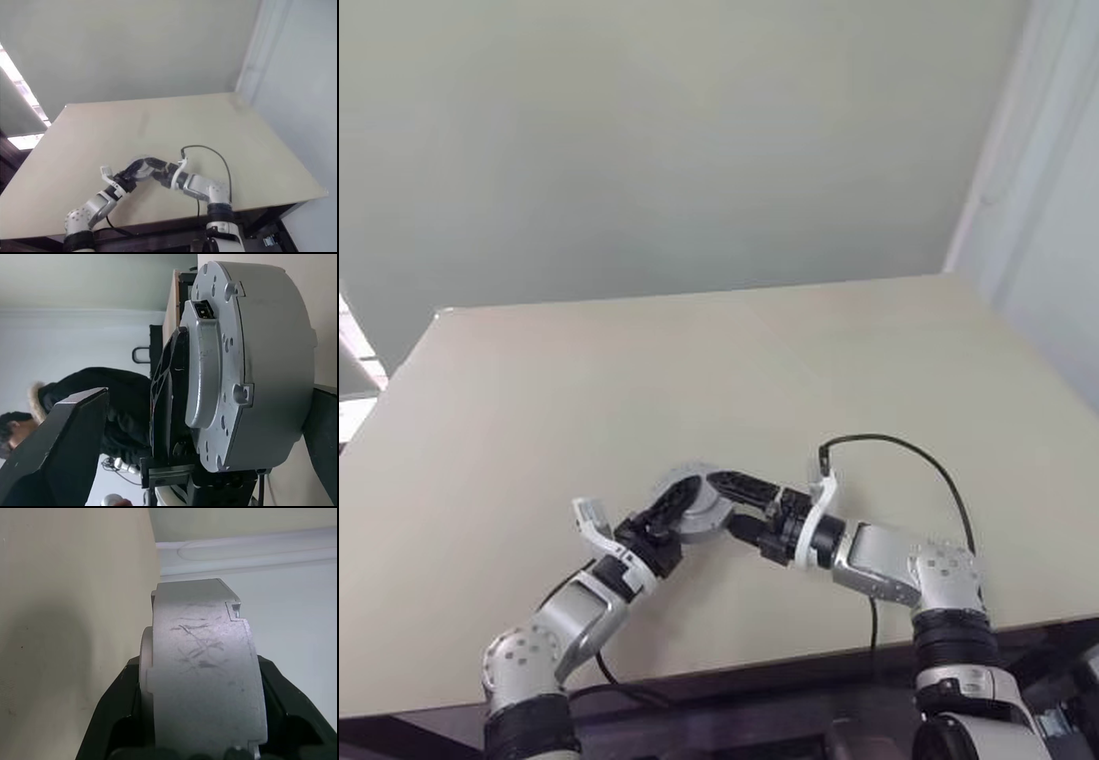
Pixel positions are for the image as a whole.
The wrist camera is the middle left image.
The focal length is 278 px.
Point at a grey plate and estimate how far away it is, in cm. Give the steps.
Position in the image: (216, 378)
Opposite edges: (245, 263), (255, 468)
Size in the image = √((255 - 245)² + (468 - 263)²) = 205 px
True size ≈ 7.4 cm
Depth = focal length · true size / size in the image = 278 · 7.4 / 205 = 10.0 cm
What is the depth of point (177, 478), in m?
0.142
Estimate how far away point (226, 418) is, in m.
0.090
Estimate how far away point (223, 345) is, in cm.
9.3
